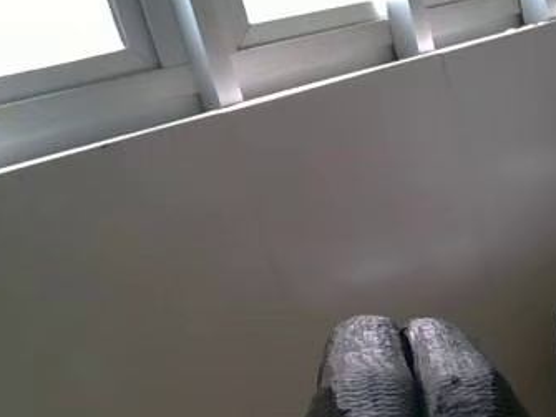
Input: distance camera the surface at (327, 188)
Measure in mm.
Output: Maybe 468 millimeters.
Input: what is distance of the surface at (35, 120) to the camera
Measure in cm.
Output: About 45.7 centimeters.
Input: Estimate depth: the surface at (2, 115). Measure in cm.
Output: It's roughly 44.7 centimeters from the lens.
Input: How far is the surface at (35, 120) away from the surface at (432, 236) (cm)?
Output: roughly 28.9 centimeters
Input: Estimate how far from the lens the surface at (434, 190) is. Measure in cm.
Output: I'd say 51.7 centimeters.
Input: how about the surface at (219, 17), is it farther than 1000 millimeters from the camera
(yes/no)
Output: No.
